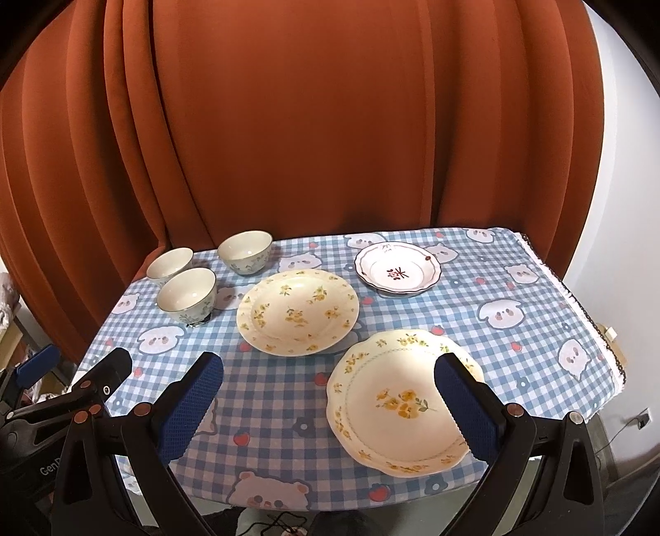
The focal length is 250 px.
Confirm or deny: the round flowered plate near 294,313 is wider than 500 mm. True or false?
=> False.
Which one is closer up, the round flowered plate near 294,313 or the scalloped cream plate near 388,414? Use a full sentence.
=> For the round flowered plate near 294,313 versus the scalloped cream plate near 388,414, closer to the camera is the scalloped cream plate.
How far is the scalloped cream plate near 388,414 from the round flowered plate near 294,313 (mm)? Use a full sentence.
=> The straight-line distance between the scalloped cream plate near 388,414 and the round flowered plate near 294,313 is 238 mm.
